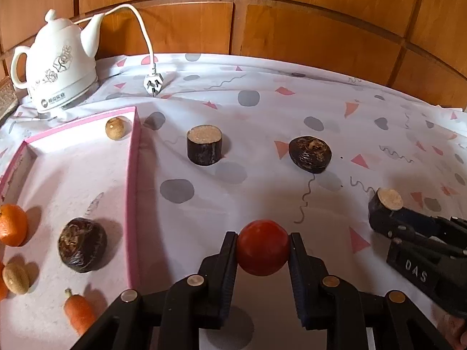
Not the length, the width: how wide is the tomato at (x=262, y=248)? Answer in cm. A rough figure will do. The physical width of the tomato at (x=262, y=248) comes out to 3 centimeters.
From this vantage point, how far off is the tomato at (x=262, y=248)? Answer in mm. The camera is separated from the tomato at (x=262, y=248) by 103 millimeters.
